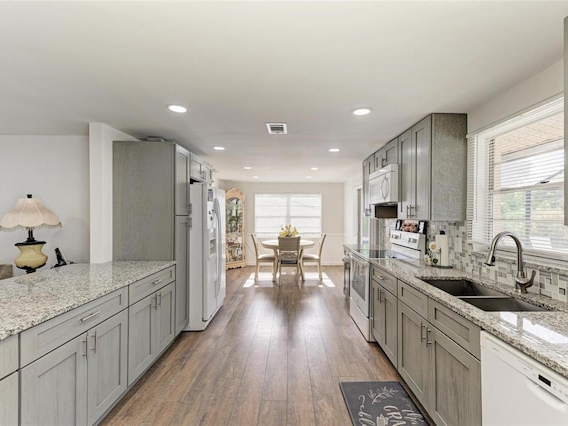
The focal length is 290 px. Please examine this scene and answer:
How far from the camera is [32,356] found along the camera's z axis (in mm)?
1367

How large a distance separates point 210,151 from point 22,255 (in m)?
2.26

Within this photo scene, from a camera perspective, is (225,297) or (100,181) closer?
(100,181)

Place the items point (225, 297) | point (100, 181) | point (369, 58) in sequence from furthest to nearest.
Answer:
point (225, 297) > point (100, 181) > point (369, 58)

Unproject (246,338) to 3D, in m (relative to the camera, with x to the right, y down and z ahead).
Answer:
(-0.41, 1.37, 3.17)

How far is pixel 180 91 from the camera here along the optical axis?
2.06 metres

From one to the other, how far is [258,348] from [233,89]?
7.89ft

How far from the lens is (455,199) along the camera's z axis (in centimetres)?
246

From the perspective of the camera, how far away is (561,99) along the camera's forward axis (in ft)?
5.23

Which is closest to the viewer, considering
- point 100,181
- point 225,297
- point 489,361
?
point 489,361

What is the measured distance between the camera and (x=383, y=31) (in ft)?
4.41

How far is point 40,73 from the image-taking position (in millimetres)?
1830

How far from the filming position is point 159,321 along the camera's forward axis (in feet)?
8.73

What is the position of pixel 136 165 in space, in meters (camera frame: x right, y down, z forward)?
(-1.50, -0.48, 2.99)

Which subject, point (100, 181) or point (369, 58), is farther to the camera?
point (100, 181)

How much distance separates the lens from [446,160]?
2.46m

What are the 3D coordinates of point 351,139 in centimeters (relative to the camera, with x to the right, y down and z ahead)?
(78, -85, 329)

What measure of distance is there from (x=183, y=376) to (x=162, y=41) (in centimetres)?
245

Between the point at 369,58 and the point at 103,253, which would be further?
the point at 103,253

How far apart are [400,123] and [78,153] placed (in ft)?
11.1

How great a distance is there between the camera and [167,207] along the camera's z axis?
118 inches

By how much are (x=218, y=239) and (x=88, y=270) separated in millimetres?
1570

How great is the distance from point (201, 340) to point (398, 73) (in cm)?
306
